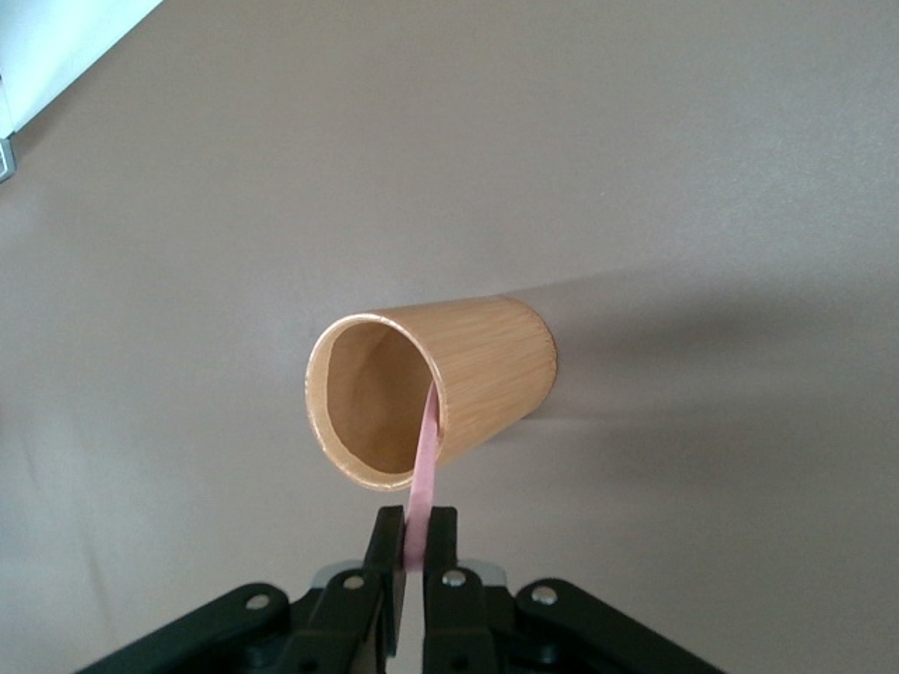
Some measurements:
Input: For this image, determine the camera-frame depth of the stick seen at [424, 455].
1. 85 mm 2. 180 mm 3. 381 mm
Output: 2
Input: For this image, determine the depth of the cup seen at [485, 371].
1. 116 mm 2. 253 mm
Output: 2
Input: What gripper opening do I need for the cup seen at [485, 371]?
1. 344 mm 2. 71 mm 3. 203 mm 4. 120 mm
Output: 2
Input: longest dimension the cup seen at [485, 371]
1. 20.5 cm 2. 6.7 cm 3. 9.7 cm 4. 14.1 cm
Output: 4
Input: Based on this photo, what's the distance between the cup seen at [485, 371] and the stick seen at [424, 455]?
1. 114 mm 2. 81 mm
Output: 2
